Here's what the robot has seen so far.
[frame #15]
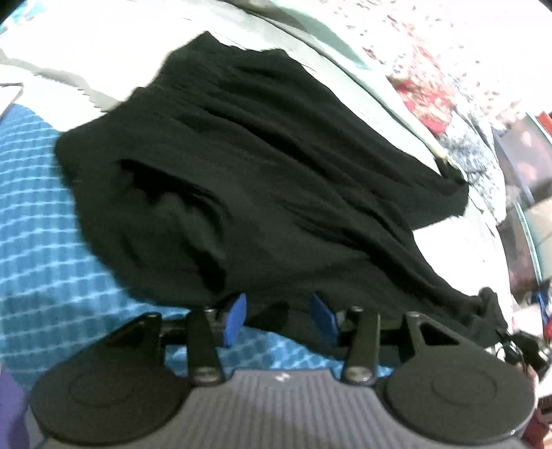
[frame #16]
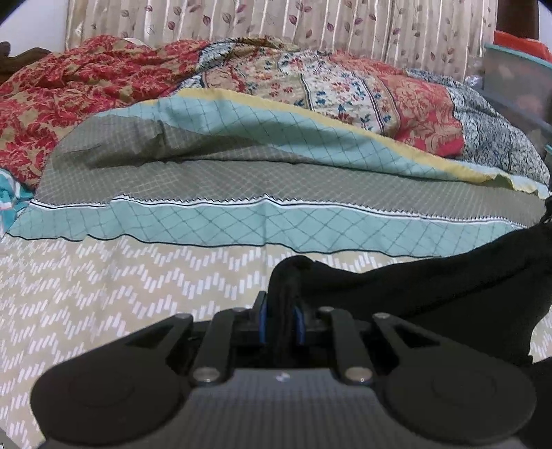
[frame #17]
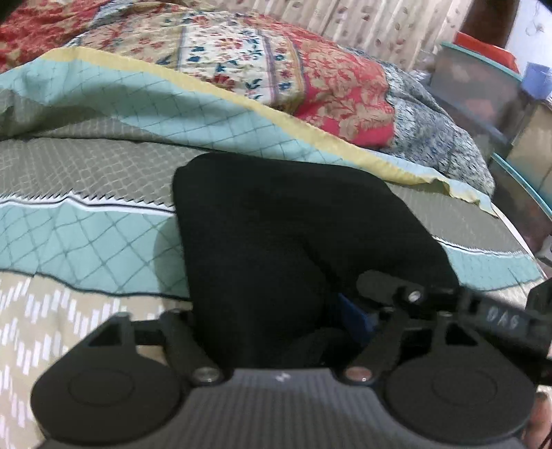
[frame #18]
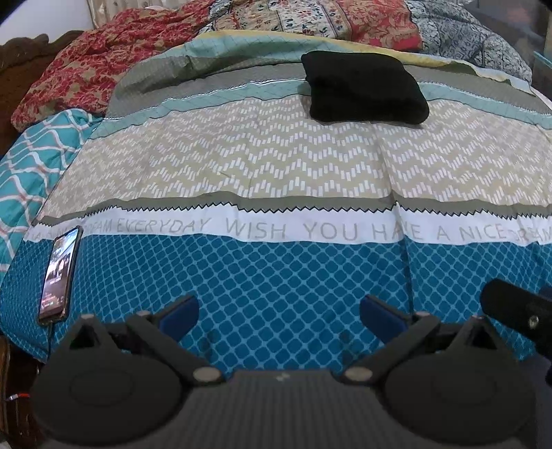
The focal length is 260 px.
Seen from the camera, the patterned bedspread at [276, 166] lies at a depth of 31.0 centimeters.
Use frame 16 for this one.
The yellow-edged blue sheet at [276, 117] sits 37.9 centimeters from the camera.
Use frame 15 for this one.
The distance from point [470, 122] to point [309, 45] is 58.3 centimeters.
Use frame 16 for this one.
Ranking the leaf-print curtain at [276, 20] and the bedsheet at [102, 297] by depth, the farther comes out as the leaf-print curtain.
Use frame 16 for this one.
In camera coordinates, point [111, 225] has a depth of 27.7 centimeters.
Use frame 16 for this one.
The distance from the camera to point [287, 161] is 40.6 centimeters.
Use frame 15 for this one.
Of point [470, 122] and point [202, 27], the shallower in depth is point [202, 27].
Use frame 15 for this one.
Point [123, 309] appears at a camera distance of 11.9 centimeters.
